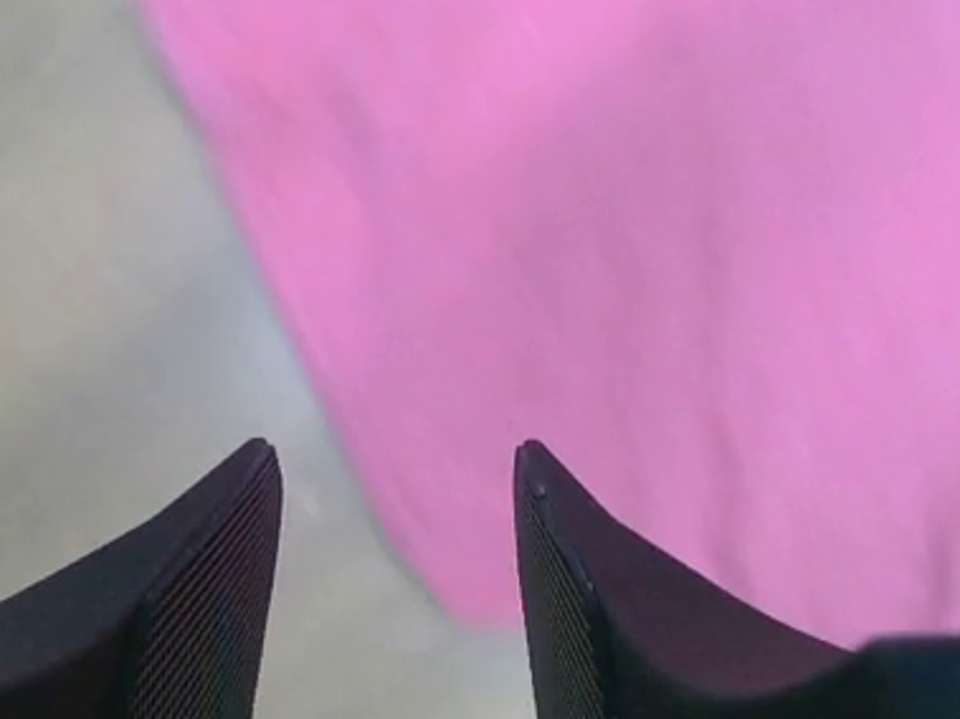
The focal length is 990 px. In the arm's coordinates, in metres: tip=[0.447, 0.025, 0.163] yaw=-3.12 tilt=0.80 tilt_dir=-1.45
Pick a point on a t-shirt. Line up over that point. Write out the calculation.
T-shirt: pixel (756, 100)
Spot straight below the gripper: (466, 347)
Offset right in the picture ≈ 0.084 m
Offset up in the picture ≈ 0.072 m
Picture right, in the arm's axes = (cos(yaw), sin(yaw)) = (cos(-3.12), sin(-3.12)) = (-1.000, -0.022)
Picture up, in the arm's axes = (-sin(yaw), cos(yaw)) = (0.022, -1.000)
Move = offset right * picture right + offset up * picture up = 0.084 * (-1.000, -0.022) + 0.072 * (0.022, -1.000) = (-0.082, -0.074) m
Target = tip + move = (0.447, 0.025) + (-0.082, -0.074) = (0.365, -0.049) m
Length of the move = sqrt((-0.082)^2 + (-0.074)^2) = 0.110 m
Lined up before moving (within 0.02 m)? 0.110 >= 0.02, so no
